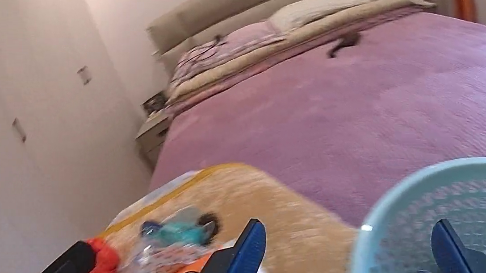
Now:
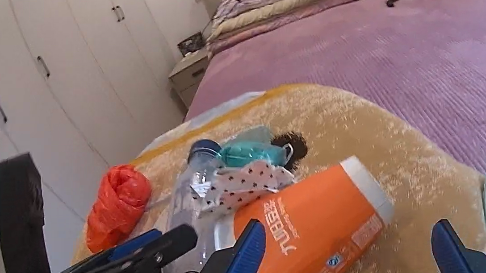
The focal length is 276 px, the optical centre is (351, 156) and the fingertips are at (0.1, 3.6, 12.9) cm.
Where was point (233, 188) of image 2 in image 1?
[163, 263]
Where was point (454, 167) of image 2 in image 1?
[327, 235]
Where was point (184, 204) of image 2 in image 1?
[136, 272]
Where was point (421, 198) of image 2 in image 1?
[292, 265]
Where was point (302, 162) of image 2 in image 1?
[216, 238]
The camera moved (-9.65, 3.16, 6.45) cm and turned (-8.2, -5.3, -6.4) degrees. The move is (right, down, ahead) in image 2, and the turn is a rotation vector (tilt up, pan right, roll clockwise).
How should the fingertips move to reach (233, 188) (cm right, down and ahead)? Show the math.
Match in image 1: (163, 263)
Lens distortion: too large to triangulate
Depth ≈ 17.9 cm
Right of the camera ≈ -8.2 cm
Down from the camera ≈ 2.2 cm
From the fingertips = (right, down, depth) - fingertips = (-8.2, 2.2, 17.9) - (0.1, 3.6, 12.9) = (-8.3, -1.4, 5.0) cm
Would closing now pinch that exact spot? no
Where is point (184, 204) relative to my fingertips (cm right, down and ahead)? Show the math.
Match in image 1: (136, 272)
Lens distortion: too large to triangulate
Depth ≈ 19.3 cm
Right of the camera ≈ -13.6 cm
Down from the camera ≈ 3.9 cm
From the fingertips = (right, down, depth) - fingertips = (-13.6, 3.9, 19.3) - (0.1, 3.6, 12.9) = (-13.7, 0.3, 6.4) cm
Would closing now pinch that exact spot? no
